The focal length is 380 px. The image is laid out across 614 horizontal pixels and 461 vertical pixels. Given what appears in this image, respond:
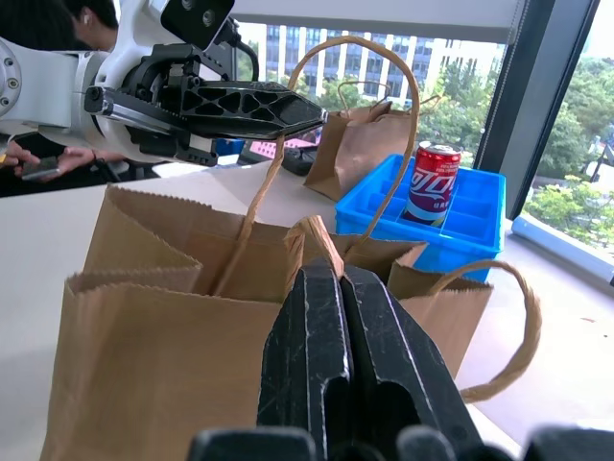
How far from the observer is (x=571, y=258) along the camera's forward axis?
506mm

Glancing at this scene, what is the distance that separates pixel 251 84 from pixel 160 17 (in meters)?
0.07

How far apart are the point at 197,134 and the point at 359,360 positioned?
0.18m

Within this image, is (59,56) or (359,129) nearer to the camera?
(59,56)

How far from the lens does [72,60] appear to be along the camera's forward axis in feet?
0.72

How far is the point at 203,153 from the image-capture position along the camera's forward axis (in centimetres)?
22.7

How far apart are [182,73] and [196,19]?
0.04 metres

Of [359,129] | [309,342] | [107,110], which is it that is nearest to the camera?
[309,342]

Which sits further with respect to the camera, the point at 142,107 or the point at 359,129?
the point at 359,129

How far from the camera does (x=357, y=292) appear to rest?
0.08 meters

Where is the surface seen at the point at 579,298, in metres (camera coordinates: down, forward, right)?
(0.082, 0.443, 0.327)

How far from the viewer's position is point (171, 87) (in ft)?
0.67

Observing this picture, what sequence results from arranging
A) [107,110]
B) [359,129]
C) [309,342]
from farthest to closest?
[359,129] > [107,110] > [309,342]

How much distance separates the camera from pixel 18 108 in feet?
0.69

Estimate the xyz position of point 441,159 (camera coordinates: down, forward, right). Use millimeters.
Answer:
(-84, 459, 168)

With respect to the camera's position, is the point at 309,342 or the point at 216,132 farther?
the point at 216,132

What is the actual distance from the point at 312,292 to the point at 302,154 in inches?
27.50

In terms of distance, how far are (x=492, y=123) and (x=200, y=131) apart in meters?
0.68

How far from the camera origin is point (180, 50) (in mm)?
196

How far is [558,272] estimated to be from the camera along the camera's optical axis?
49.3cm

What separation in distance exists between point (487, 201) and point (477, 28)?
34.3 cm

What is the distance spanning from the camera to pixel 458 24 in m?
0.71

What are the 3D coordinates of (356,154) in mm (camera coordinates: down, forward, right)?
(-126, 636, 88)
